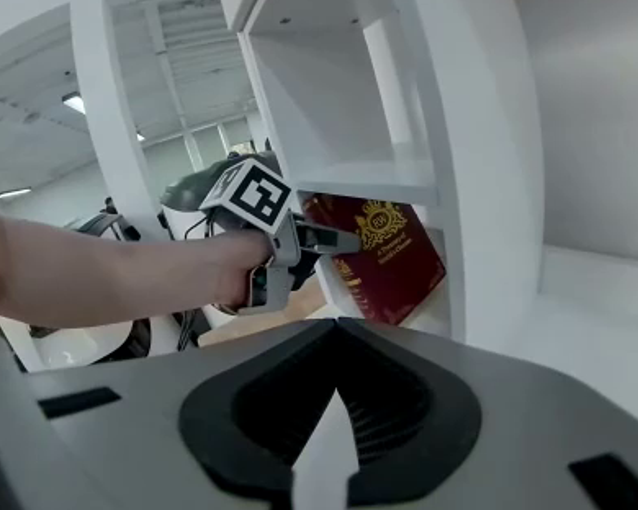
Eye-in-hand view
Question: Depth reading at the book at (x=383, y=252)?
Answer: 0.362 meters

Question: Would you say the point at (x=130, y=196) sits under 1.6 meters away from the camera? (yes/no)
Answer: Yes

Question: Verify: the point at (x=426, y=97) has smaller depth from the camera than the point at (x=552, y=69). (yes/no)
Answer: Yes

Question: How much depth separates the point at (x=481, y=92) from the point at (x=295, y=23)?
Answer: 0.131 meters

Question: From where this photo was taken, how far away is the point at (x=543, y=326)?
Answer: 0.281 meters

